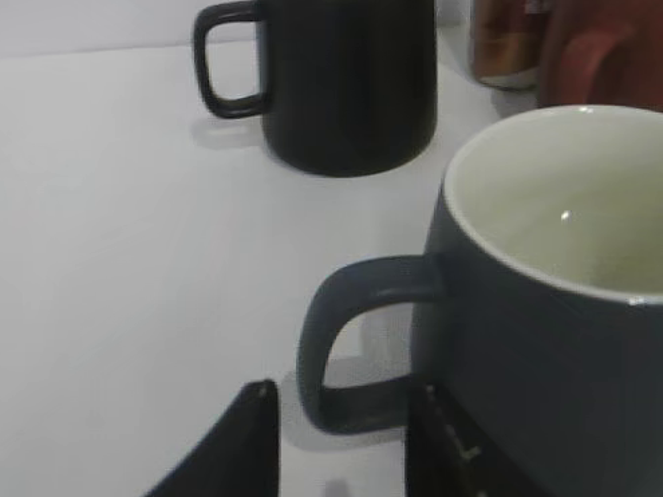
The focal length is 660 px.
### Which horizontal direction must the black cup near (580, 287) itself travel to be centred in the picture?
Left.

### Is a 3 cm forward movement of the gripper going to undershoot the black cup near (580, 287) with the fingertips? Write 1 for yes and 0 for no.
0

